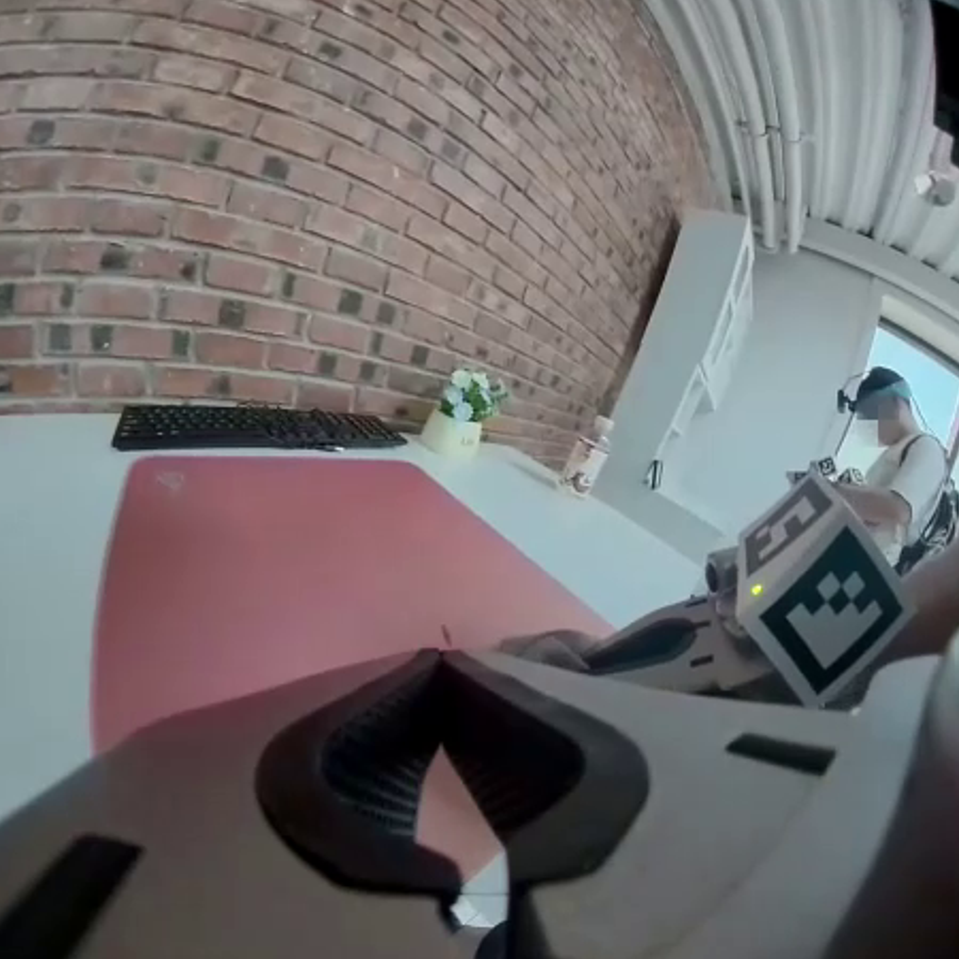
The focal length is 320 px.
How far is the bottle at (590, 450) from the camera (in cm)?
68.0
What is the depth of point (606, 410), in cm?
130.6
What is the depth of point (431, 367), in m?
0.692
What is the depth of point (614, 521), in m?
0.633
